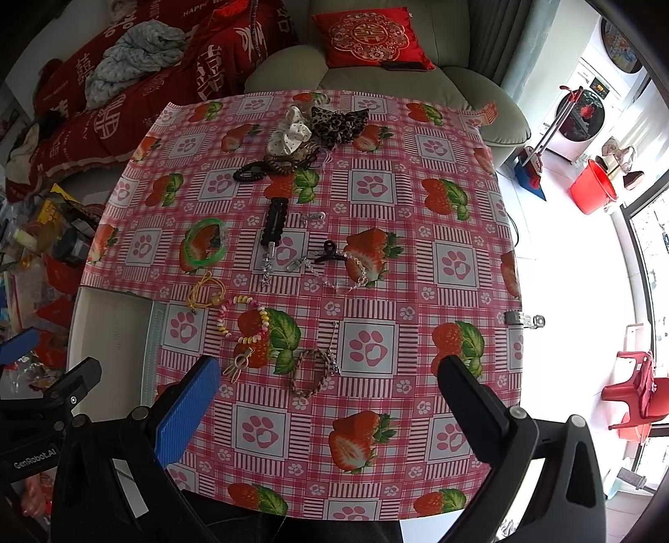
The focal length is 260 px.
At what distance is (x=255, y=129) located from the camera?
43.6 cm

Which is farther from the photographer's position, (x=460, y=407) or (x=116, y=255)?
(x=116, y=255)

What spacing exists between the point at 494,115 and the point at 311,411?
66.7 centimetres

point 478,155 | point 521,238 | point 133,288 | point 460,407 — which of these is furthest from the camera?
point 521,238

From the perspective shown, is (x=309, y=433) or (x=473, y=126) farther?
(x=473, y=126)

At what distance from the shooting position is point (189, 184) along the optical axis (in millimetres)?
397

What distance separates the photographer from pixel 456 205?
37.6 cm

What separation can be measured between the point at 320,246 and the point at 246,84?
2.343 feet

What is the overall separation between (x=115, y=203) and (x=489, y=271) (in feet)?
2.318

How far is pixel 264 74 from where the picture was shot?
2.033 ft

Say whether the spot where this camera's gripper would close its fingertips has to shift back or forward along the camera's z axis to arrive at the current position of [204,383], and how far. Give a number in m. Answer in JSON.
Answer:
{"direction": "back", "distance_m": 0.029}

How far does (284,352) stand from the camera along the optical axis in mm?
312

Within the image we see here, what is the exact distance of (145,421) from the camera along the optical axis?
6.3 centimetres

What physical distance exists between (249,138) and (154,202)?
22.1 centimetres

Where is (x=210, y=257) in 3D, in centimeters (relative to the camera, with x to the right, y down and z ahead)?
(-17.4, -4.1, 35.2)

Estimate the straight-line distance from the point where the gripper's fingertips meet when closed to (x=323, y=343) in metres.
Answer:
0.190

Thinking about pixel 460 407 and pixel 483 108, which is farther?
pixel 483 108

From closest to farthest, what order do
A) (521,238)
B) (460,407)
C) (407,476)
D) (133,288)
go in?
(460,407), (407,476), (133,288), (521,238)

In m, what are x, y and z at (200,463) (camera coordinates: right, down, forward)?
(-0.179, 0.250, 0.265)

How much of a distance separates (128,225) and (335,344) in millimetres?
444

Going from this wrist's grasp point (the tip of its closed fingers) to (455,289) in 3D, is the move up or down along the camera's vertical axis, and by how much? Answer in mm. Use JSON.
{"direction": "up", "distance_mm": 31}

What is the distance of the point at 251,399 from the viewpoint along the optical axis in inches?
11.62

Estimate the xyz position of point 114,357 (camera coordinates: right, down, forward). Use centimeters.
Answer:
(-34.7, 11.7, 29.8)

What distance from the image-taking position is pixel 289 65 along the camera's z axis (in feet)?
2.092

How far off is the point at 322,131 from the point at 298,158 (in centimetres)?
6.8

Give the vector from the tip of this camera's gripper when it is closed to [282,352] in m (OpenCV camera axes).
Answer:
(-0.059, 0.048, 0.183)

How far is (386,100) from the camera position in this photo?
462 millimetres
